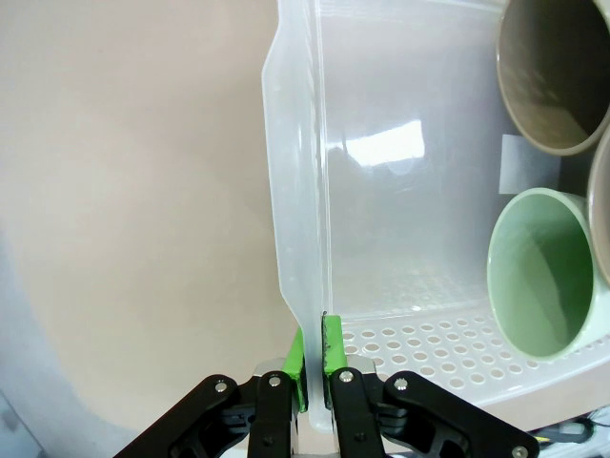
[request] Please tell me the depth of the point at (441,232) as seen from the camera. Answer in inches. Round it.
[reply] roughly 8 inches
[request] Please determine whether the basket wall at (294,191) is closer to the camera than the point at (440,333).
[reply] yep
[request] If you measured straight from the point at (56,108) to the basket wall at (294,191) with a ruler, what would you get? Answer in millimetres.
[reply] roughly 248 millimetres
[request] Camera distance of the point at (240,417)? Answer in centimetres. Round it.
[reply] roughly 9 centimetres
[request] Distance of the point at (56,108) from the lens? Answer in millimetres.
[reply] roughly 218 millimetres
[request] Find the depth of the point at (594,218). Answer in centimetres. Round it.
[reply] roughly 9 centimetres
